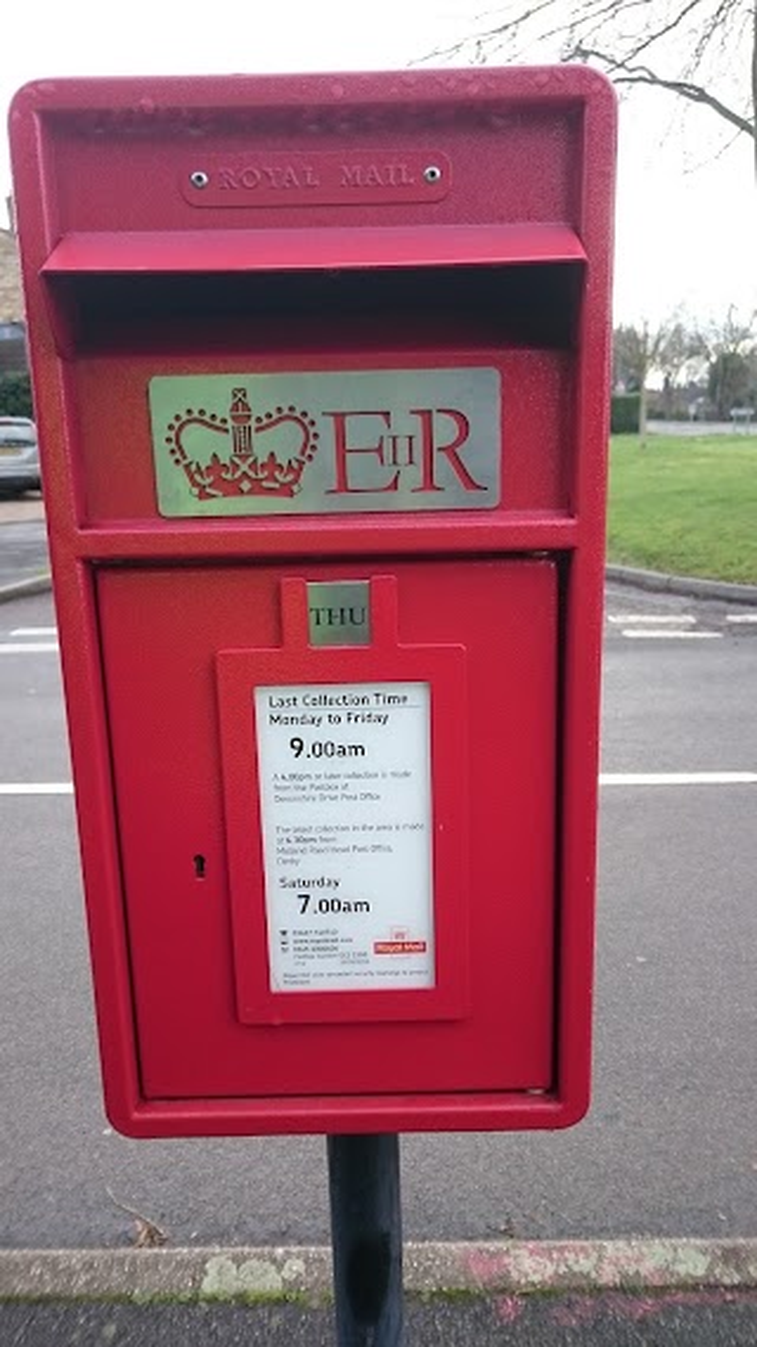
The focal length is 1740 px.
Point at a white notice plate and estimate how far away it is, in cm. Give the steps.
Pixel: (346, 836)
Endpoints: (341, 685), (351, 990)
Size in the image = √((351 − 341)² + (990 − 685)²) = 305 px
True size ≈ 15.3 cm
Depth = focal length × true size / size in the image = 1740 × 15.3 / 305 = 87.3 cm
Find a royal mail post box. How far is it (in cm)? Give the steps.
Pixel: (325, 581)
Endpoints: (306, 79), (353, 1130)
Size in the image = √((353 − 306)² + (1130 − 79)²) = 1052 px
True size ≈ 50.2 cm
Depth = focal length × true size / size in the image = 1740 × 50.2 / 1052 = 83.0 cm
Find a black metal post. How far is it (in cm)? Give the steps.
Pixel: (367, 1239)
Endpoints: (363, 1137), (370, 1345)
Size in the image = √((370 − 363)² + (1345 − 1137)²) = 208 px
True size ≈ 11.8 cm
Depth = focal length × true size / size in the image = 1740 × 11.8 / 208 = 98.7 cm
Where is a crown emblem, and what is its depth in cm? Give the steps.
Pixel: (244, 450)
Endpoints: (169, 448), (315, 450)
Size in the image = √((315 − 169)² + (450 − 448)²) = 146 px
True size ≈ 6.9 cm
Depth = focal length × true size / size in the image = 1740 × 6.9 / 146 = 82.2 cm
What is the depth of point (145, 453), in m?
0.825
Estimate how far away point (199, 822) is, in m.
0.868
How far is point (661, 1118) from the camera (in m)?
1.456
